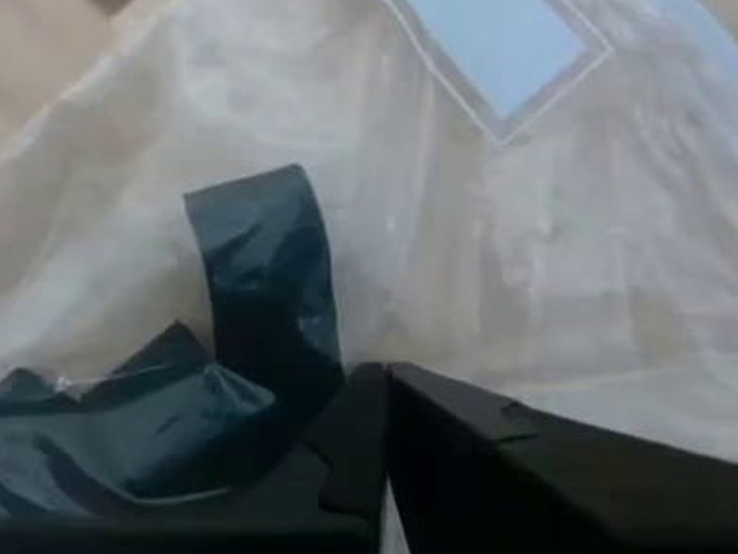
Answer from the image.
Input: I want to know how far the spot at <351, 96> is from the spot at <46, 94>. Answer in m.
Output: Roughly 0.051 metres.
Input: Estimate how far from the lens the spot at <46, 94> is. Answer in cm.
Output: The camera is 9.9 centimetres from the spot at <46, 94>.
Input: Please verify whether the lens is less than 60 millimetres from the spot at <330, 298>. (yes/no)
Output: no
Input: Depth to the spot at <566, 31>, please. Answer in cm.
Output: Estimated at 11.9 centimetres.
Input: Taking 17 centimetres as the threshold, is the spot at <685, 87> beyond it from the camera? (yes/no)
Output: no
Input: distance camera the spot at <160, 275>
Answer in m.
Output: It's roughly 0.102 metres from the lens.
